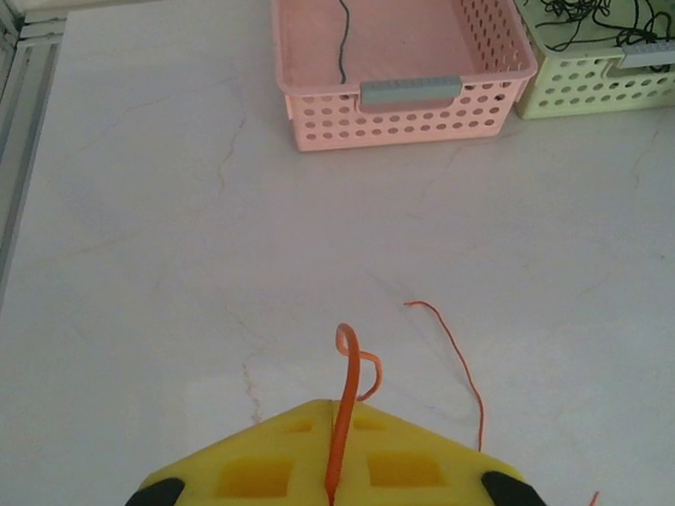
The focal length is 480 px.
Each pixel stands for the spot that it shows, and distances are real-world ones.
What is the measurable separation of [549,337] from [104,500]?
0.329 m

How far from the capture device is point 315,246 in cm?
39.5

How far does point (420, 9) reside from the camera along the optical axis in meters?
0.540

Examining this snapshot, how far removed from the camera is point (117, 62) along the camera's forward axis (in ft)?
1.690

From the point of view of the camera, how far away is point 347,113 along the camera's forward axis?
39.7cm

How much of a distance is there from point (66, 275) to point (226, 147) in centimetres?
18.0

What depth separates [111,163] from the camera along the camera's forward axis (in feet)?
1.457

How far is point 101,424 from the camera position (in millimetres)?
329

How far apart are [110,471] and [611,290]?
0.389m

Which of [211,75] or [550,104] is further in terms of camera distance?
[211,75]

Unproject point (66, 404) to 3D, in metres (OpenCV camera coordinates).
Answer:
(-0.196, 0.109, 0.336)

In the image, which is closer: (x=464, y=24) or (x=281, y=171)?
(x=281, y=171)

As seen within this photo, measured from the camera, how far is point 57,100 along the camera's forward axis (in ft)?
1.599

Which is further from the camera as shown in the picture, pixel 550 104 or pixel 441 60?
pixel 441 60

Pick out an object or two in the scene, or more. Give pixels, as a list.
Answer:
- thin orange cable [351,383]

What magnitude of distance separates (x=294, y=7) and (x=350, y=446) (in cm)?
57.2

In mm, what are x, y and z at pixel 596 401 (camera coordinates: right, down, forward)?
(179, 103, 331)

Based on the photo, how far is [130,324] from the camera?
365 mm
